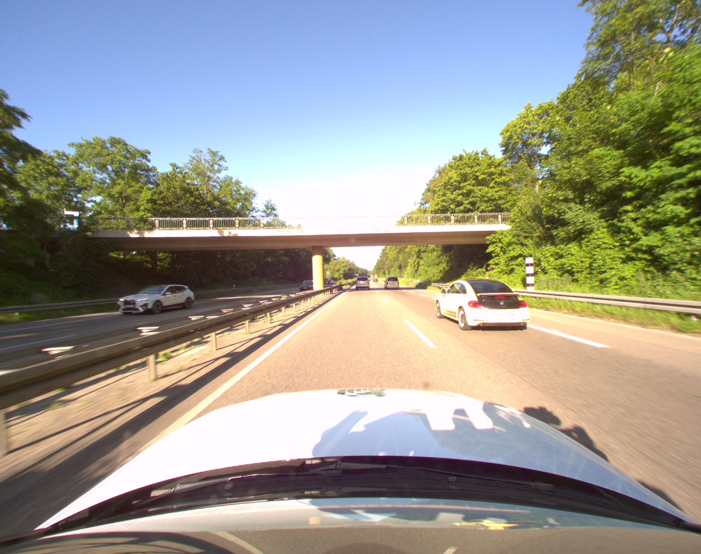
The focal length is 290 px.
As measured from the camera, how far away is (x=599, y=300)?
10.3 meters

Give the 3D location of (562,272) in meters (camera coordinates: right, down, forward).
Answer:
(12.05, -0.26, 16.47)

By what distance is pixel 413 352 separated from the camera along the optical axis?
5983mm

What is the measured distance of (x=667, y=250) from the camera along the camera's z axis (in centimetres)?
1035

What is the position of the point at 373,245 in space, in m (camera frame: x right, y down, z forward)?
(2.42, -3.27, 31.09)

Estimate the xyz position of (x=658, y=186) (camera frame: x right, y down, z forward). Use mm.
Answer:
(12112, -3526, 11310)

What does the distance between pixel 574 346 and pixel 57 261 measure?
29.1 m

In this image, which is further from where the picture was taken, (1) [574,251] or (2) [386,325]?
(1) [574,251]

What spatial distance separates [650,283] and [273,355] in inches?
560

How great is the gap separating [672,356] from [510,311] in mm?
2740

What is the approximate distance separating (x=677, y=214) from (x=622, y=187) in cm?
535

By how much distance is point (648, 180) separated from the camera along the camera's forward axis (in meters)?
11.1

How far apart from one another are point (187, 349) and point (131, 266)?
33.4m

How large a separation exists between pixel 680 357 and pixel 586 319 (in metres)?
5.19

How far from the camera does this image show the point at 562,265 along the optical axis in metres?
16.5

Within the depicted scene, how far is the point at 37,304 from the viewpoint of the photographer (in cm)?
1858

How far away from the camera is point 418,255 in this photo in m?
61.2

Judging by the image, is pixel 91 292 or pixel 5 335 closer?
pixel 5 335

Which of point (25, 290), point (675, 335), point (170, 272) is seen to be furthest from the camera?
point (170, 272)

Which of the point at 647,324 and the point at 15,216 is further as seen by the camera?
the point at 15,216

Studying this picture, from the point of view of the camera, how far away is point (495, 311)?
23.0 ft

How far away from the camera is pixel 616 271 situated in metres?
12.3

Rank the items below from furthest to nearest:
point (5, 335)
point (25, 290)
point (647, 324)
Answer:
point (25, 290)
point (5, 335)
point (647, 324)
